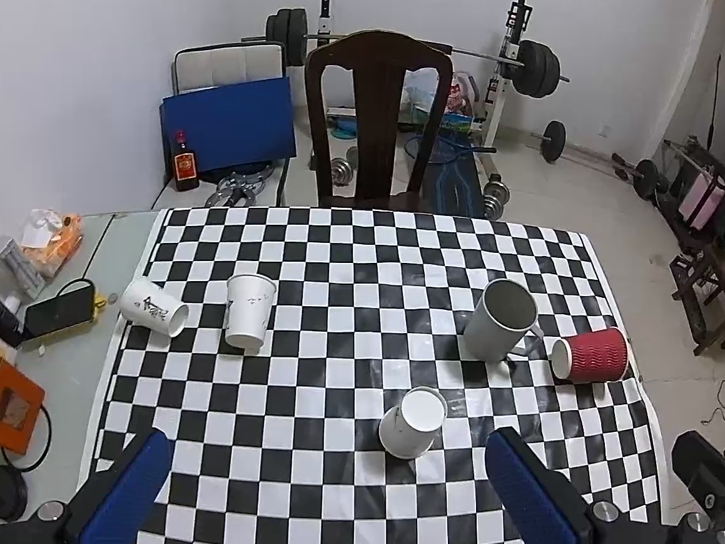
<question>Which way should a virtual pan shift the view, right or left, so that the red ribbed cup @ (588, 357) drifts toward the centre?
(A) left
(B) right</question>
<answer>B</answer>
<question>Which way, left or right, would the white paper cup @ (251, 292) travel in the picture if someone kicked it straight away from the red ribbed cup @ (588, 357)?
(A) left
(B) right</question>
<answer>A</answer>
